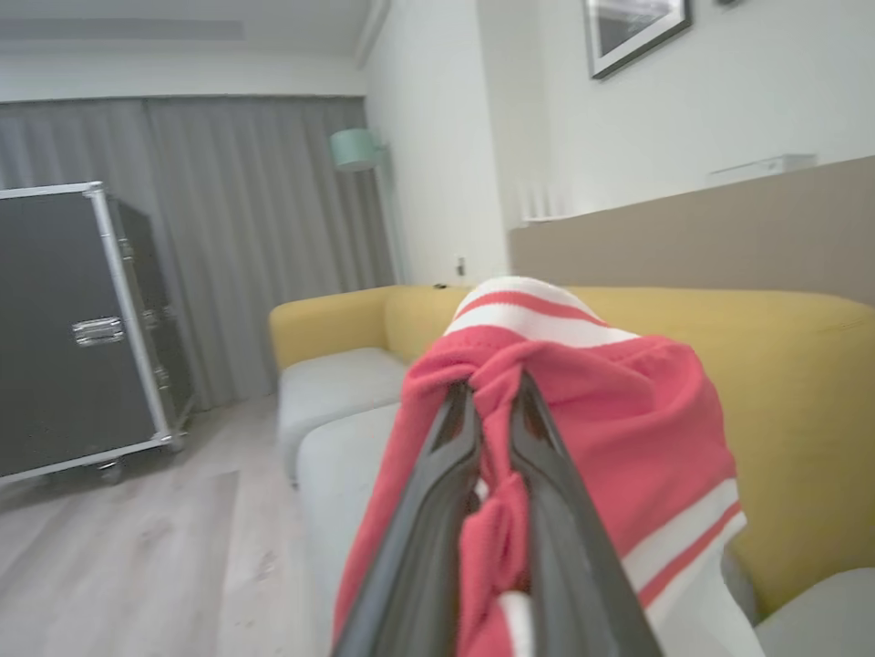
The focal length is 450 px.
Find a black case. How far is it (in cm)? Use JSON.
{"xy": [25, 328], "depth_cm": 175.3}
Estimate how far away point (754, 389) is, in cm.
65.0
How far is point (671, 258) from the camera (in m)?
1.132
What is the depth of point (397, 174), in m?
2.943
